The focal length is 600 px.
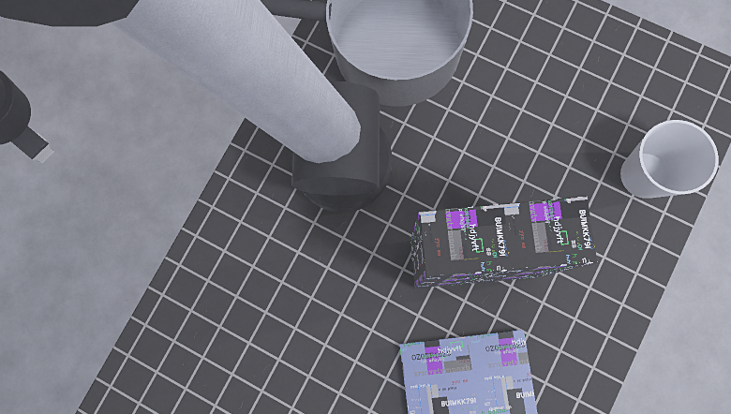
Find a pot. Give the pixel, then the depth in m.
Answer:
[391,35], 0.786 m

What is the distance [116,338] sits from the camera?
1.553 m

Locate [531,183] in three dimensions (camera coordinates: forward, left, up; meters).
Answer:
(0.749, -0.207, 0.030)

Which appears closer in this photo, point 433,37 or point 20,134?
point 20,134

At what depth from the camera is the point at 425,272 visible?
0.526 m

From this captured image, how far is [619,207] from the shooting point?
739mm

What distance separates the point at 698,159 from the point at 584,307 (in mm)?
212

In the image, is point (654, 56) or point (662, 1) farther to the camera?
point (662, 1)

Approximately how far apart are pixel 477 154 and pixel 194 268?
0.384m

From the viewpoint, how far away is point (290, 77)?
44.3 centimetres

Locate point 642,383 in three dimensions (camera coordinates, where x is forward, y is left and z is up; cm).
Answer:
(148.7, -68.4, -43.7)

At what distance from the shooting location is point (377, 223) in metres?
0.747

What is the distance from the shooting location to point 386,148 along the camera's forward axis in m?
0.727

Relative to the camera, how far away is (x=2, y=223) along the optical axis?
1620 mm

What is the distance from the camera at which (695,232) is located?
154.8 centimetres

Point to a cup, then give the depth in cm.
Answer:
(670, 161), 73.1 cm

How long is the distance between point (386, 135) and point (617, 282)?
0.333 m

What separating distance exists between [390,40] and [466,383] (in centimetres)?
44.1

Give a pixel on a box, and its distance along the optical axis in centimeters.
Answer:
(501,242), 52.3 centimeters

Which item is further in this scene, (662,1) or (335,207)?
(662,1)
